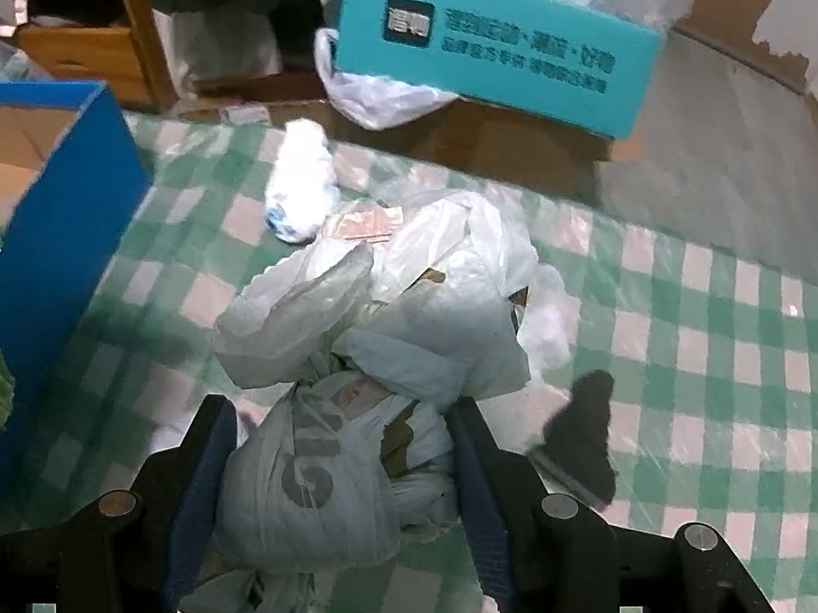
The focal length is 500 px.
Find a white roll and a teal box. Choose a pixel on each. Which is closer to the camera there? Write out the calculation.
White roll: at (303, 182), depth ≈ 33.4 cm
Teal box: at (498, 36), depth ≈ 45.7 cm
Depths: 33.4 < 45.7
Closer to the camera: white roll
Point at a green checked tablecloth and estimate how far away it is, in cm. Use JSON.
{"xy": [685, 377], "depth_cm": 30.9}
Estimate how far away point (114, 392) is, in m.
0.294
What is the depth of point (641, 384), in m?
0.311
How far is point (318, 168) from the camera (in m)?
0.339
